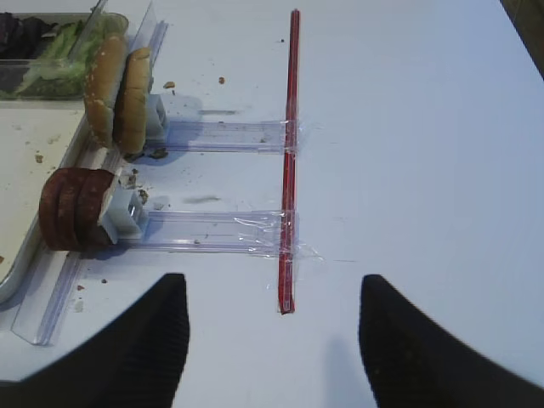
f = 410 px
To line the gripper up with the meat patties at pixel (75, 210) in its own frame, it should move 14 cm to the left and 4 cm down.
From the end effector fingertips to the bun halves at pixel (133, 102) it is 25 cm.
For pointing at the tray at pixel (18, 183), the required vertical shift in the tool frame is down.
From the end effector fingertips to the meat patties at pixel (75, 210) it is 22 cm.
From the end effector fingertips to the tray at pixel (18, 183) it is 34 cm.
